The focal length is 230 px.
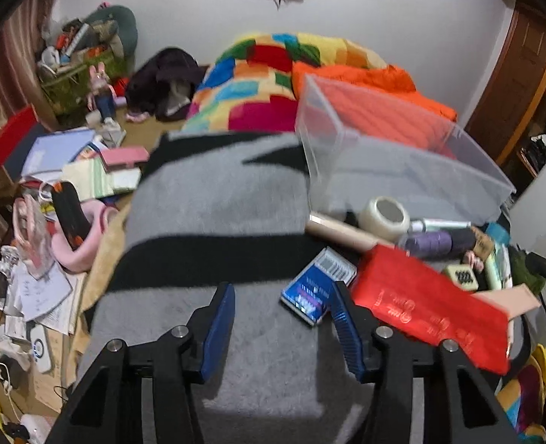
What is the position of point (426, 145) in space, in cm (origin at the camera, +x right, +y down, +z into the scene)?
(24.6, -12.7, 30.1)

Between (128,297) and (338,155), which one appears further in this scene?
(338,155)

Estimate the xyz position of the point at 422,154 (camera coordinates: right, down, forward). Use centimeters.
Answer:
(11.6, -5.4, 14.8)

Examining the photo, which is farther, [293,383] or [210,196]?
[210,196]

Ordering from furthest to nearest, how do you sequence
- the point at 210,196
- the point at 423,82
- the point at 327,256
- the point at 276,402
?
the point at 423,82 → the point at 210,196 → the point at 327,256 → the point at 276,402

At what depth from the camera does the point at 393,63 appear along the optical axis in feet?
4.440

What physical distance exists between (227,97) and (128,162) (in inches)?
12.42

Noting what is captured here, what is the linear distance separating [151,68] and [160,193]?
0.824 meters

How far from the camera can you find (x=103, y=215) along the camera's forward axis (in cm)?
39.8

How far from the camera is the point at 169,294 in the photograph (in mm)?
124

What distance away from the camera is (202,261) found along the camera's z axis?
0.142 metres

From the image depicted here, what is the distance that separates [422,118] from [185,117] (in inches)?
30.05

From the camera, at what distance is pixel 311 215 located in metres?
0.166

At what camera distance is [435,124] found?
269mm

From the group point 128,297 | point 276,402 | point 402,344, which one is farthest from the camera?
point 128,297

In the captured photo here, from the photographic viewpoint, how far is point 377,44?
4.091 ft

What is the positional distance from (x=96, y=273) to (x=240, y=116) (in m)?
0.390

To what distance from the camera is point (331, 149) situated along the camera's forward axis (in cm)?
15.2

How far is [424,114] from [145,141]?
77.5 cm

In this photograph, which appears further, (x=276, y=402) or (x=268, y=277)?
(x=268, y=277)

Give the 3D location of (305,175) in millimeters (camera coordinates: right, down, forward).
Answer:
(31, -44, 216)

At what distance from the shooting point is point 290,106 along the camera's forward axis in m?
0.480

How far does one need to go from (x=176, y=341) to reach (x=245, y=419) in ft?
0.212
